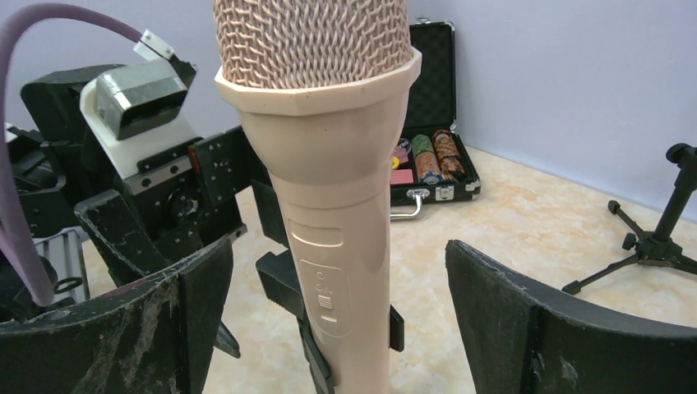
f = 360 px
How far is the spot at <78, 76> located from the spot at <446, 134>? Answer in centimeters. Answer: Approx. 60.1 cm
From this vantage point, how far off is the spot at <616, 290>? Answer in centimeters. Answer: Approx. 41.0 cm
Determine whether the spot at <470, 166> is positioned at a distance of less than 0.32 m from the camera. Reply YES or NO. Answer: NO
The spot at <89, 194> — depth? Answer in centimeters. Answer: Approx. 28.6 cm
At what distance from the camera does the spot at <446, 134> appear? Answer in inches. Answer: Approx. 27.8 in
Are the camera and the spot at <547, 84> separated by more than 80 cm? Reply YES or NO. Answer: NO
